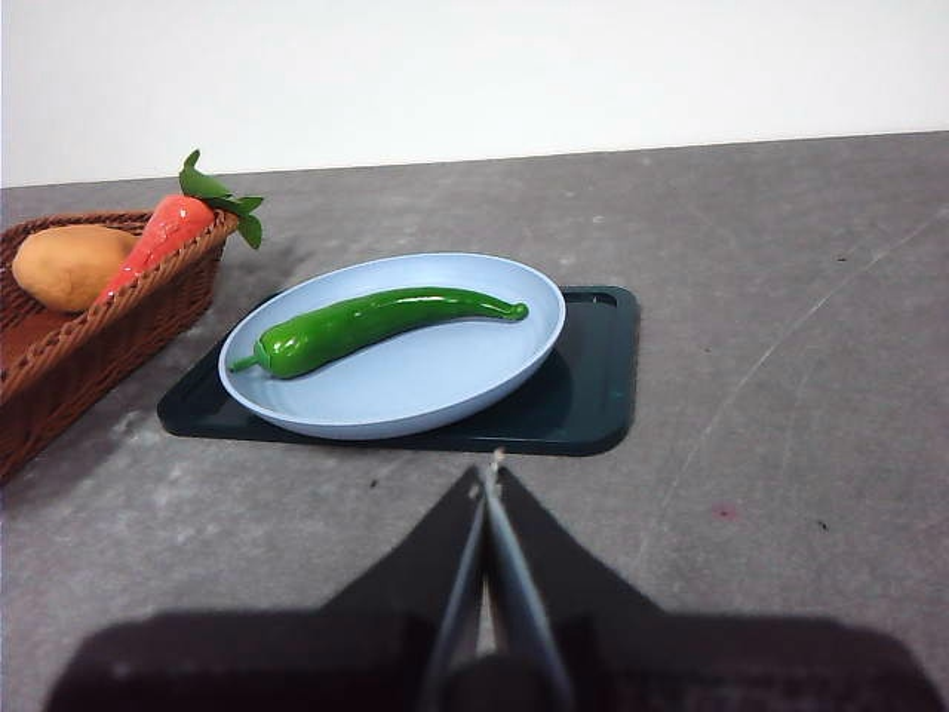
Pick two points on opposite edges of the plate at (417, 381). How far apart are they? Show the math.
Actual size: about 18.9 cm
Edges: (222, 385), (564, 309)
Apparent size = sqrt((564 - 222)^2 + (385 - 309)^2) = 350 px
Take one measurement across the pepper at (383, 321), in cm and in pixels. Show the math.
Actual size: about 15.3 cm
Edges: (241, 358), (490, 295)
Apparent size = sqrt((490 - 241)^2 + (358 - 295)^2) = 257 px
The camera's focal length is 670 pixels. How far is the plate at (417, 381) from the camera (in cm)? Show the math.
Depth = focal length * actual size / apparent size = 670 * 18.9 / 350 = 36.2 cm
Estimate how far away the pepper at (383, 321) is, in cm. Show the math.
Depth = focal length * actual size / apparent size = 670 * 15.3 / 257 = 39.9 cm
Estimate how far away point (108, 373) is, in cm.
40.7
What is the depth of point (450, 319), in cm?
43.2
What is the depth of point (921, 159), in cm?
58.0
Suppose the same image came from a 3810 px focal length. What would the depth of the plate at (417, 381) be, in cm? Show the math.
Depth = focal length * actual size / apparent size = 3810 * 18.9 / 350 = 205.7 cm
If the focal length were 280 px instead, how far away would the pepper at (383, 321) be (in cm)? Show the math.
Depth = focal length * actual size / apparent size = 280 * 15.3 / 257 = 16.7 cm
